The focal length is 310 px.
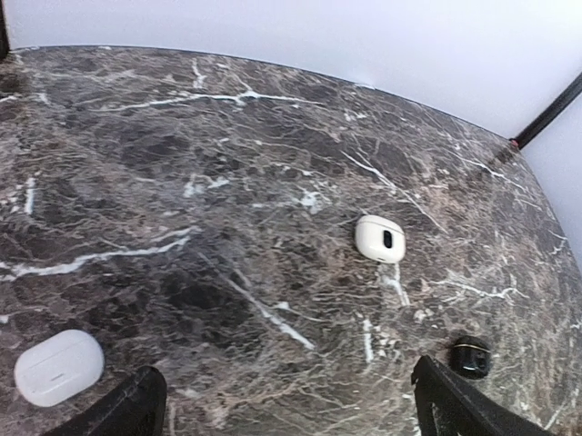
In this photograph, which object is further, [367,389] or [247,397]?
[367,389]

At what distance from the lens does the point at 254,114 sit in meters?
0.346

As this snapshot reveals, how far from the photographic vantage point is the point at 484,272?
35.0 cm

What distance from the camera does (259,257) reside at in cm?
25.7

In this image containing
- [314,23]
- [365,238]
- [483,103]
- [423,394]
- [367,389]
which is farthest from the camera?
[483,103]

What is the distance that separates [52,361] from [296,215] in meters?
0.234

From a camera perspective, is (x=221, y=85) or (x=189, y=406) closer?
(x=189, y=406)

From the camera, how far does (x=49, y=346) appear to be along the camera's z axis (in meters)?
0.147

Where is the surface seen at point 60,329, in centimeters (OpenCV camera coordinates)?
(-15.7, 7.7, 17.1)

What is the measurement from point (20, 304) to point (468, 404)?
0.263 metres

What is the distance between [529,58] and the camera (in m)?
0.467

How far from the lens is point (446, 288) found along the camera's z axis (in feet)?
1.020

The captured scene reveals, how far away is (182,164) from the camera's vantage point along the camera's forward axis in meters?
0.277

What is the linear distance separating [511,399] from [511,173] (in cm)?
48.8

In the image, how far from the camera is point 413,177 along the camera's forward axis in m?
0.391

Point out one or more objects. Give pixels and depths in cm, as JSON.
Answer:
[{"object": "white charging case", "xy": [56, 365], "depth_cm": 14.3}]

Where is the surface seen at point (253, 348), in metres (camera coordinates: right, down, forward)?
(-0.022, 0.095, 0.216)

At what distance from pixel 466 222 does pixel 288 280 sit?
28.7cm
